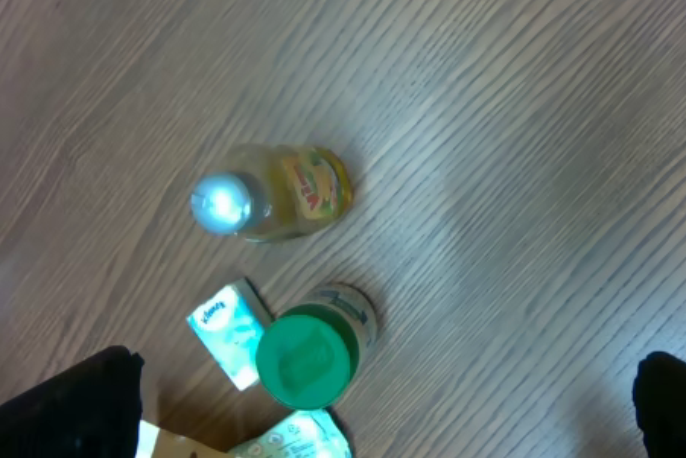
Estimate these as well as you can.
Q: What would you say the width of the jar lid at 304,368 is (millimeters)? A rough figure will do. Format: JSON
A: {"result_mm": 64}
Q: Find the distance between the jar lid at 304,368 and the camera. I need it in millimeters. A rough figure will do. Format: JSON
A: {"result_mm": 324}
